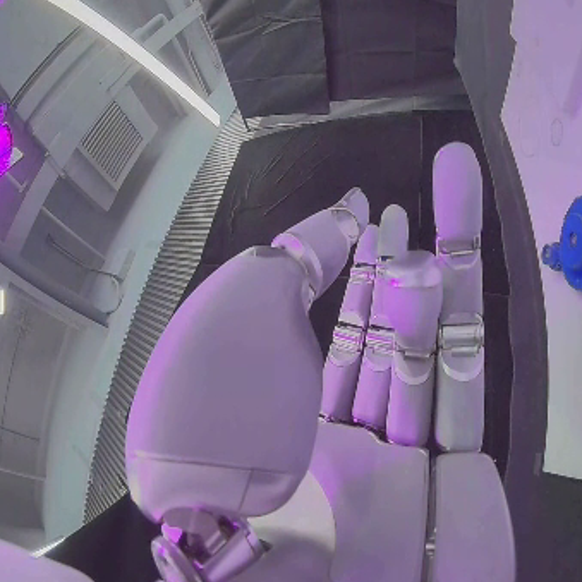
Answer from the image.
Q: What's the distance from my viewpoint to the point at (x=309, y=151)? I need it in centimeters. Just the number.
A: 105.7
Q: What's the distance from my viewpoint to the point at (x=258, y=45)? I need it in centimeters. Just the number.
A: 84.8
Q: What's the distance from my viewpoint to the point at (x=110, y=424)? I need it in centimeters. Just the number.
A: 109.0
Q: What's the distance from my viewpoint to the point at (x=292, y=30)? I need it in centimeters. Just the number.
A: 75.2
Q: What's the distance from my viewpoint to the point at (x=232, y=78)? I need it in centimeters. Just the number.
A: 103.1
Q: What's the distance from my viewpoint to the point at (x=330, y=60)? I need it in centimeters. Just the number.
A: 84.4
